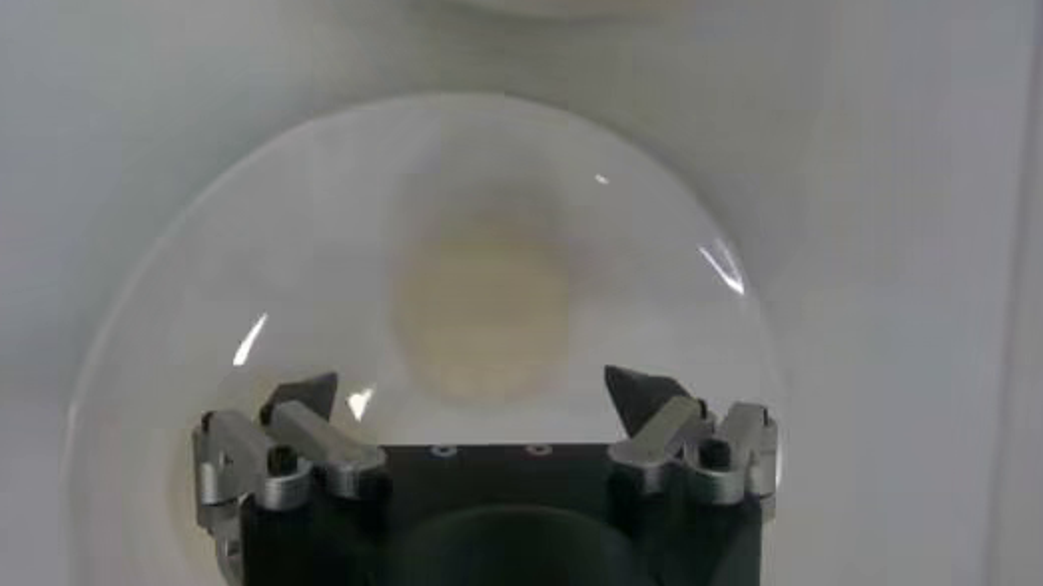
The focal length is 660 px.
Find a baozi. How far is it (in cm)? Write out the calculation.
Location: (481, 311)
Opposite edges: (480, 226), (480, 401)
Span in pixels = 401 - 226 = 175 px
Physical span ≈ 7.9 cm
Distance = focal length · physical span / span in pixels = 660 · 7.9 / 175 = 29.8 cm
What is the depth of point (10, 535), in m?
0.253
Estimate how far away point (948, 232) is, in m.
0.362
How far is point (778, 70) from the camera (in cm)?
33.6
